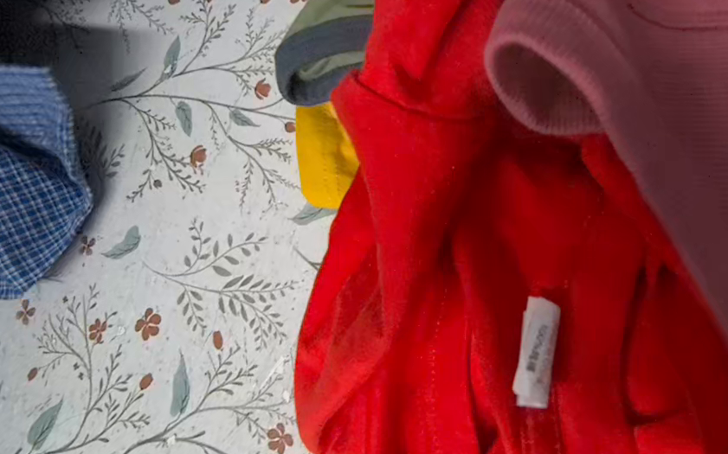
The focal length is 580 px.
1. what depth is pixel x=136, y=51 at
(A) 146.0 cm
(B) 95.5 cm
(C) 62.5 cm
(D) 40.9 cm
D
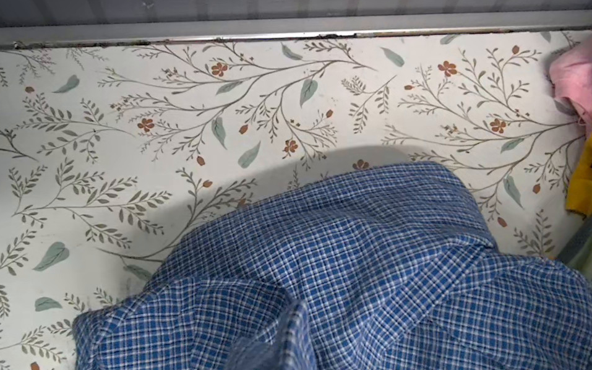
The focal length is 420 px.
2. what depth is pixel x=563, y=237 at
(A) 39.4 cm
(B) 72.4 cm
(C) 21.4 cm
A
